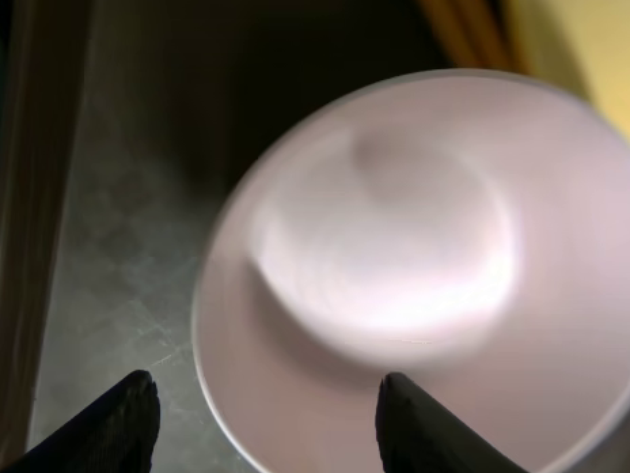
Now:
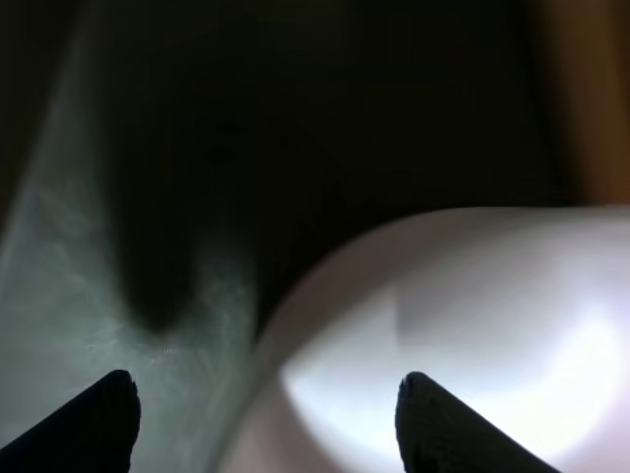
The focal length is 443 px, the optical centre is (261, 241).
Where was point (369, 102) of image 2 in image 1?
[289, 54]
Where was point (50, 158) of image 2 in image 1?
[87, 134]
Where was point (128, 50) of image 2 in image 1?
[123, 53]
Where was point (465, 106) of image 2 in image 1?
[356, 42]
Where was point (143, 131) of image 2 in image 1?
[142, 104]
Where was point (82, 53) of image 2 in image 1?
[95, 61]
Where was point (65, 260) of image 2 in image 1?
[107, 204]
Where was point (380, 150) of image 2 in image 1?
[304, 85]
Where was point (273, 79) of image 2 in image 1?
[220, 52]
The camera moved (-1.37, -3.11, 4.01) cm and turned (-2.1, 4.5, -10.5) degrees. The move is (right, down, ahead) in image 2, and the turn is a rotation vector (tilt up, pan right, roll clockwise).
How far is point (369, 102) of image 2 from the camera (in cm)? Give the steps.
Match in image 1: (289, 54)
Lens distortion: small
Corrected for the turn = (289, 54) rotated by (2.1, -4.5, 10.5) degrees = (290, 41)
Disparity in x = 290 - 369 = -79 px
Pixels from centre = 290 - 261 = 29 px
Depth = (focal length * move right - pixels from centre * move ahead) / disparity = (443 * (-1.37) - 29 * 4.01) / (-79) = (-606.91 - 116.29) / (-79) = -723.2 / (-79) = 9.2 cm
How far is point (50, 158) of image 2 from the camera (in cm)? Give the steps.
Match in image 1: (87, 134)
Lens distortion: small
Corrected for the turn = (87, 134) rotated by (2.1, -4.5, 10.5) degrees = (69, 78)
Disparity in y = 78 - 158 = -80 px
Pixels from centre = 78 - 241 = -163 px
Depth = (focal length * move down - pixels from centre * move ahead) / disparity = (443 * (-3.11) - (-163) * 4.01) / (-80) = (-1377.73 - (-653.63)) / (-80) = -724.1 / (-80) = 9.1 cm
